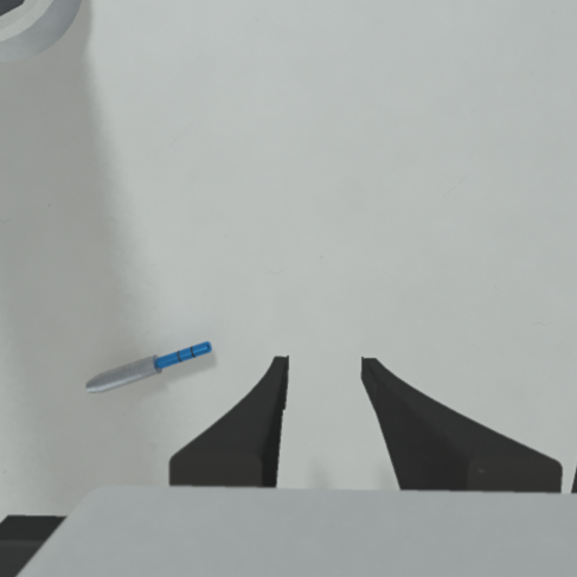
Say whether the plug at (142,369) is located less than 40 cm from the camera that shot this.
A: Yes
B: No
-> A
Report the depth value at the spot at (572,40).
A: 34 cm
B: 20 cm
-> B
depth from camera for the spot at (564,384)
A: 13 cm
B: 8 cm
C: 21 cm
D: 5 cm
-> C
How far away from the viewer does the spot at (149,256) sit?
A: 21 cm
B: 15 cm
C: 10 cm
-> A
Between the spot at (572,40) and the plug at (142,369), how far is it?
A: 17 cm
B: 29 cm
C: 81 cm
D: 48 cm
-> B
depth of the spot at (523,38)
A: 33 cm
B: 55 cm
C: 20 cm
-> C
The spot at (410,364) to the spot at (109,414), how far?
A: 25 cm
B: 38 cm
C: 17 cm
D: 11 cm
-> C
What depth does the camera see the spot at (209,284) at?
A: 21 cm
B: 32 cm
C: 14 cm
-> A
